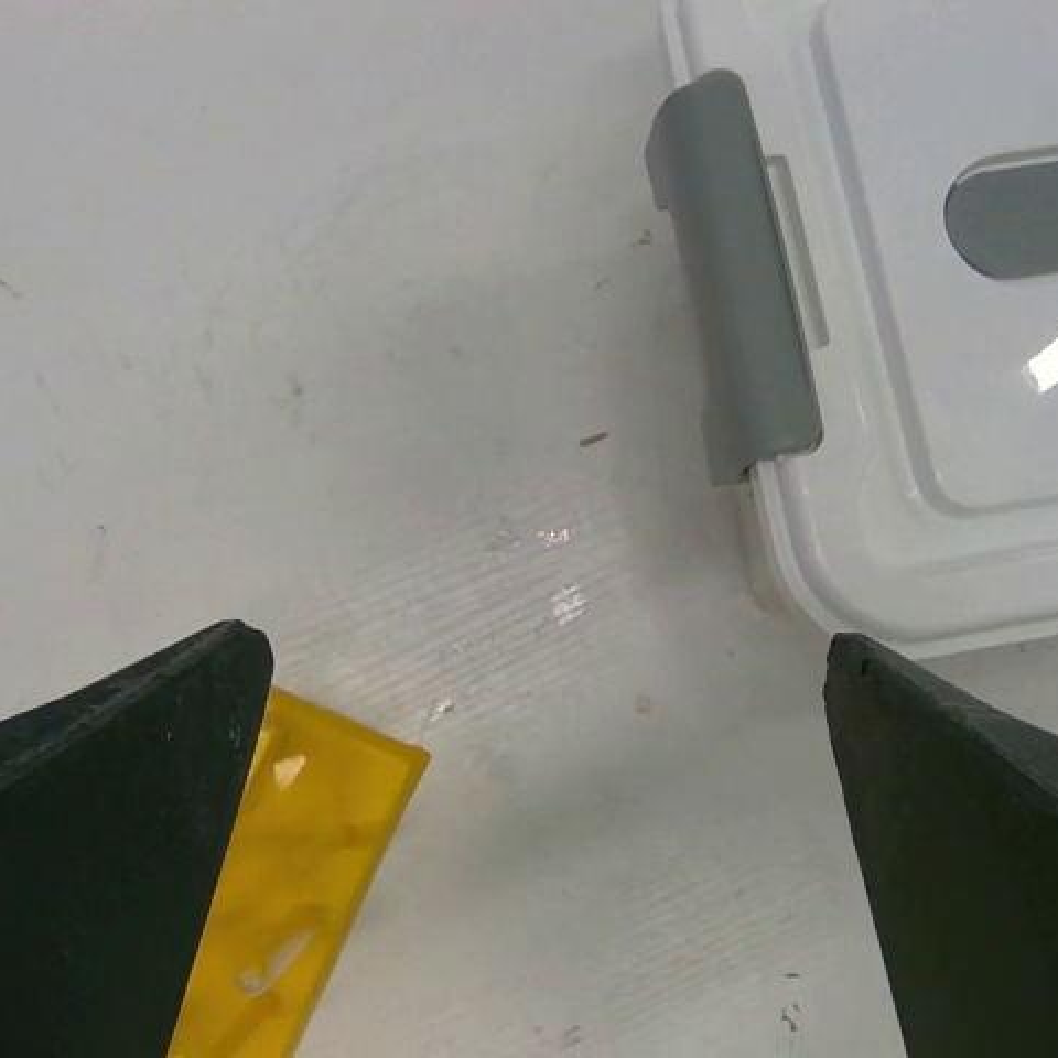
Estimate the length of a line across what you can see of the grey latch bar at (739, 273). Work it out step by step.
Real size ~ 2.5 cm
Opposite edges: (689, 284), (786, 264)
Size in the image = sqrt((786 - 689)**2 + (284 - 264)**2) = 99 px
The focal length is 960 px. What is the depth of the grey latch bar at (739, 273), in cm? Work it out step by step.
Distance = focal length * real size / size in the image = 960 * 2.5 / 99 = 24.2 cm
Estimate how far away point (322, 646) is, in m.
0.379
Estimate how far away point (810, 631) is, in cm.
38.6
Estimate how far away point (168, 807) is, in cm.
11.4
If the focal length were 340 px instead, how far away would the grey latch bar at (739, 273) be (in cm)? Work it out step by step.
Distance = focal length * real size / size in the image = 340 * 2.5 / 99 = 8.6 cm
